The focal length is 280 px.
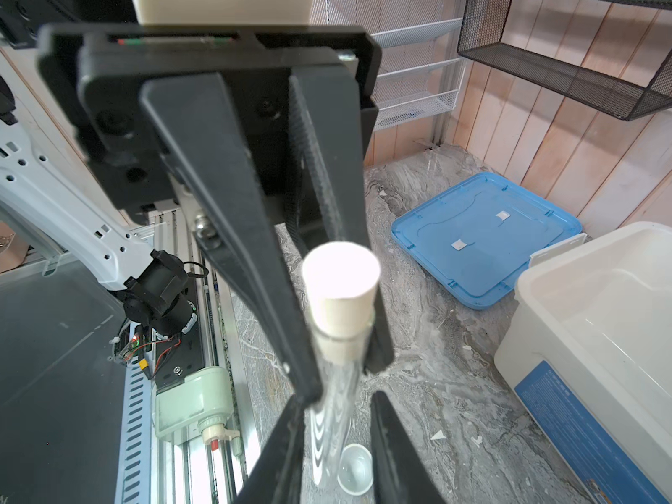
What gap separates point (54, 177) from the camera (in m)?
0.304

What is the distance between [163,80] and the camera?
65mm

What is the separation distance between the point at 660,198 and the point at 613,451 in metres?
0.422

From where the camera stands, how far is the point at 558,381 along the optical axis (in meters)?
0.301

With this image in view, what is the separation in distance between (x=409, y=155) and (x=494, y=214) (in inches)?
11.62

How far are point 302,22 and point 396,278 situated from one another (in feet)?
1.563

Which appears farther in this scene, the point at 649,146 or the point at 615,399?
the point at 649,146

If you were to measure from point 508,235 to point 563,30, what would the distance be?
36.2 centimetres

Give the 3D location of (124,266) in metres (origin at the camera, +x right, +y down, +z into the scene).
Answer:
(-0.268, 0.017, 0.360)

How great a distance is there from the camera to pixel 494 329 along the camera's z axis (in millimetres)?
458

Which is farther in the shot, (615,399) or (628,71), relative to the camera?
(628,71)

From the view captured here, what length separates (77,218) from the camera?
321 mm

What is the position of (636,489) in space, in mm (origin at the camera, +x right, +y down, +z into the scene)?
(274, 201, 259)

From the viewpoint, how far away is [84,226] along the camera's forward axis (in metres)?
0.327

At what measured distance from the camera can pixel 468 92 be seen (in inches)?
28.84

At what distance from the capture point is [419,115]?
2.157 ft
